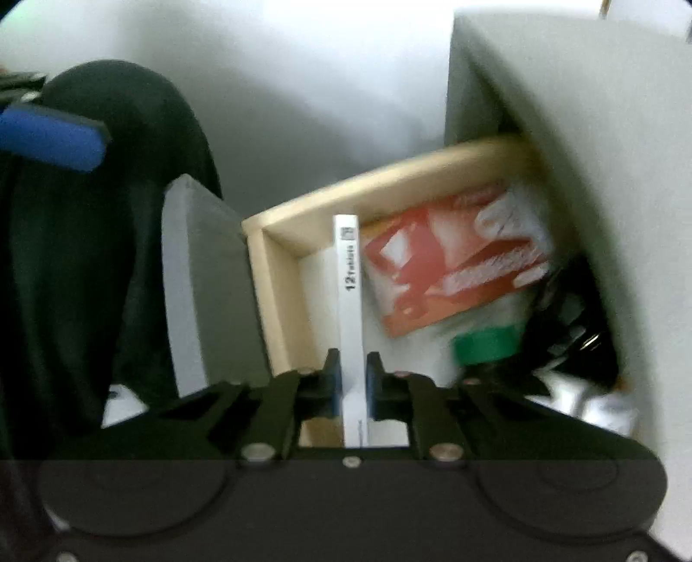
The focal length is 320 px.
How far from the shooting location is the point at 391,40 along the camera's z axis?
28.8 cm

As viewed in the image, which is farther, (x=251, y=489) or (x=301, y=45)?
(x=301, y=45)

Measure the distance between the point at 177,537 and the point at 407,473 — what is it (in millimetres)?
41

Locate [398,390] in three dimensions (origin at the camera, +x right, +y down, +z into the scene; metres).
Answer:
(0.014, 0.031, 0.096)

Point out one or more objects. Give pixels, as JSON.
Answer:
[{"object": "flat white tablet box", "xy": [351, 302]}, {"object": "green-capped bottle", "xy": [484, 346]}]

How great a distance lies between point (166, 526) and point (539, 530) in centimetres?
5.8

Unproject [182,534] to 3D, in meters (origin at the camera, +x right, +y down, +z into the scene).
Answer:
(-0.026, 0.037, 0.033)

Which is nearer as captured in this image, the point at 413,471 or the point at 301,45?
the point at 413,471

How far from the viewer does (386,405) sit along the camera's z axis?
9.2cm

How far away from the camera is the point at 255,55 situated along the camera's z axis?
10.69 inches

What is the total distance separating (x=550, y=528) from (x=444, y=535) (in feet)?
0.057

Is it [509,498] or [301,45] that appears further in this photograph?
[301,45]

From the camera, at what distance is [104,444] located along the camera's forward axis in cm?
4.7

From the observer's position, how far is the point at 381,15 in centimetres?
25.1

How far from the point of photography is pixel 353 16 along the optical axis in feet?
0.813

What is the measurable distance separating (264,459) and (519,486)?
47mm

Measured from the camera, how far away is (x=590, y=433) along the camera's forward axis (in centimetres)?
5.3

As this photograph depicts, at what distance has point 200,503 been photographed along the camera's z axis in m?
0.040
